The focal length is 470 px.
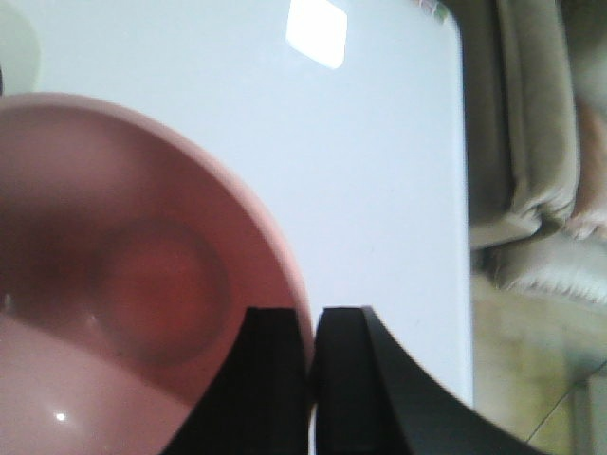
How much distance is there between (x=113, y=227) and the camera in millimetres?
161

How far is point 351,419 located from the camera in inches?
3.04

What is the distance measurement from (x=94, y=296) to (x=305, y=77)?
1.318 feet

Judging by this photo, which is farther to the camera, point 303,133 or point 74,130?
point 303,133

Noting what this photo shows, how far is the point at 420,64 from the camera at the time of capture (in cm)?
65.8

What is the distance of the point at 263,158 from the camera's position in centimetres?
45.6

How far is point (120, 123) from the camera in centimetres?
13.0

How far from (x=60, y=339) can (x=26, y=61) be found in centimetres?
20.7

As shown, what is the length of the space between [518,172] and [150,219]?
3.095ft

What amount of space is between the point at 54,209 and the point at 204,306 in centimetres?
5.8

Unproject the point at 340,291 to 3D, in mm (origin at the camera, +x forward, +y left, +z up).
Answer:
(479, -41, -77)

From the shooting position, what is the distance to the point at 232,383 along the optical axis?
82 mm

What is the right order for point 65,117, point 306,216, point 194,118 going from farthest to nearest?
point 306,216 → point 194,118 → point 65,117

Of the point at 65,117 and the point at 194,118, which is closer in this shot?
the point at 65,117

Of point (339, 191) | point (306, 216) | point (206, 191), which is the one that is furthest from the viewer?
point (339, 191)

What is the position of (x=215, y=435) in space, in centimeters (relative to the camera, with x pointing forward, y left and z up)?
(7.0, 1.3, -3.3)

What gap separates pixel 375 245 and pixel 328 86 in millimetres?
188

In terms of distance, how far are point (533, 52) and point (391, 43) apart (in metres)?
0.59

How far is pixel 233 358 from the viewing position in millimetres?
89

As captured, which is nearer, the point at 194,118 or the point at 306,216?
the point at 194,118

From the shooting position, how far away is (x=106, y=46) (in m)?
0.39

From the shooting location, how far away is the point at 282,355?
0.295ft

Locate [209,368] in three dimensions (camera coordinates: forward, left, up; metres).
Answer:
(0.163, 0.032, -0.053)
